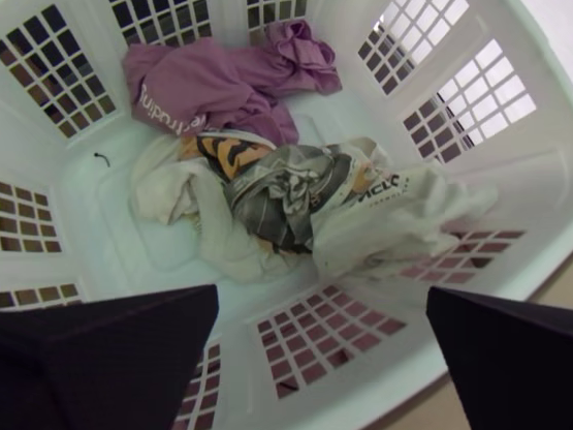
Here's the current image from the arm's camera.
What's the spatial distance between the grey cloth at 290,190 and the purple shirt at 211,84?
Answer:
I get 15.9 centimeters.
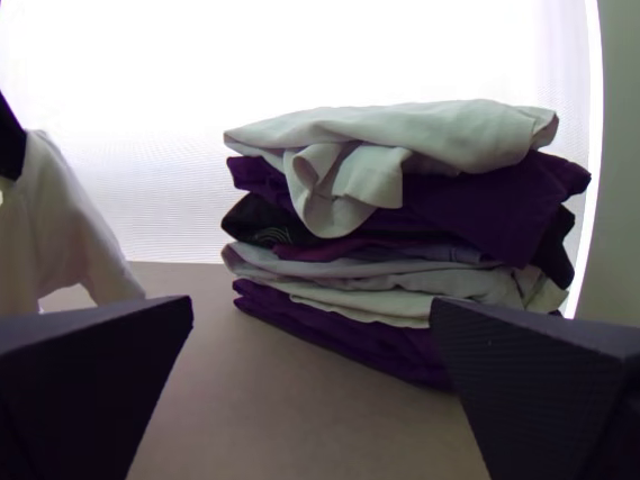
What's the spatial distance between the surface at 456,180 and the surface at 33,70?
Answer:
I get 76.9 centimeters.
